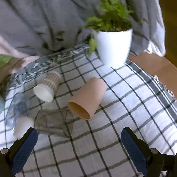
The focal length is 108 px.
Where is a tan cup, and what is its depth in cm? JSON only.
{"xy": [86, 98], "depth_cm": 25.9}
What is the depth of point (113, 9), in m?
0.207
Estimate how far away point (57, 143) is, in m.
0.271
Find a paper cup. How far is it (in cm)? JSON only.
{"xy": [47, 86], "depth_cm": 31.8}
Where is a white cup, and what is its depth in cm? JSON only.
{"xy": [22, 126], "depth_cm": 25.6}
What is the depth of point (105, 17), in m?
0.254
